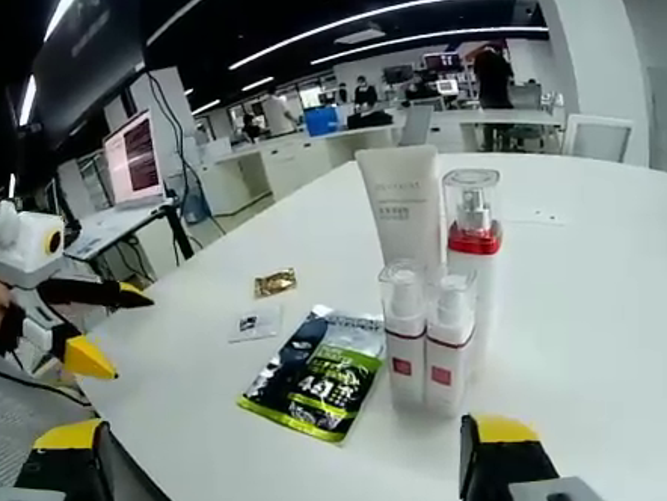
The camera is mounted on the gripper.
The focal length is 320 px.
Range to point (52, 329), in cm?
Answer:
~17.8 cm
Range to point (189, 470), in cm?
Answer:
~20.3 cm
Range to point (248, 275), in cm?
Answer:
~52.8 cm
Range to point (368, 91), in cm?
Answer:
~491.1 cm
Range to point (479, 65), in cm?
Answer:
~339.7 cm
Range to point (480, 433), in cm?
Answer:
~8.3 cm
